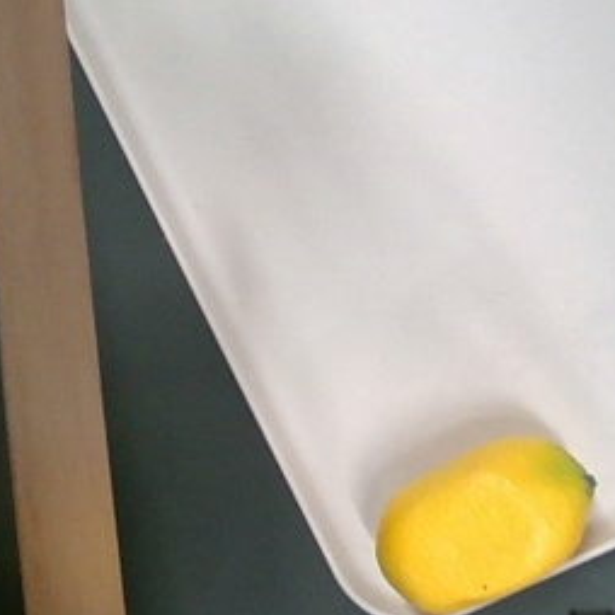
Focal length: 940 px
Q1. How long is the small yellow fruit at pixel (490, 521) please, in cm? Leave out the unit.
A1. 8.2

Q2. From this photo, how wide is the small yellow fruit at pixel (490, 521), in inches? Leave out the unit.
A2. 2.0

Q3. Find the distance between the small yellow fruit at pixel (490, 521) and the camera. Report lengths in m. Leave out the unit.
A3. 0.328

